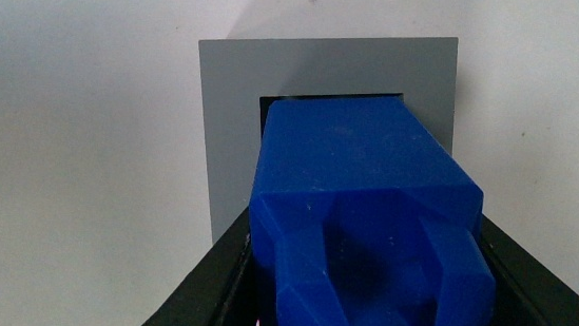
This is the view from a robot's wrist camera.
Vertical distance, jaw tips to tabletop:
13.3 cm
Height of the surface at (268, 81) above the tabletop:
8.1 cm
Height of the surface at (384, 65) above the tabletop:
8.2 cm
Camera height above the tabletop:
22.6 cm
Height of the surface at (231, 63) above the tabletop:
8.1 cm
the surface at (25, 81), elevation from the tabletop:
0.0 cm
